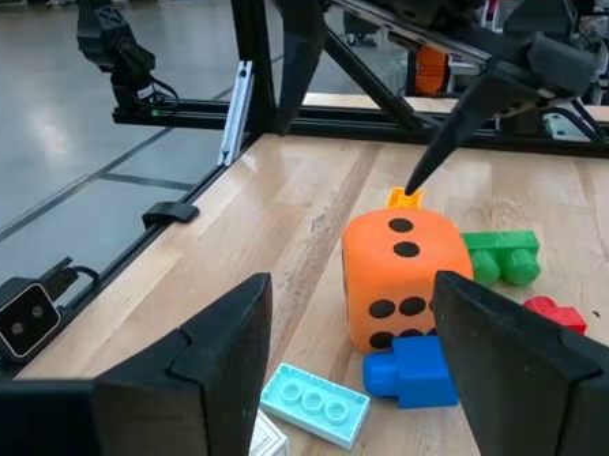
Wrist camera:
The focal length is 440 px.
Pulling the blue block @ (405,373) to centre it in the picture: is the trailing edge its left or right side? Right.
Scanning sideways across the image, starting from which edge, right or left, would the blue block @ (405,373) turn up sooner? Right.
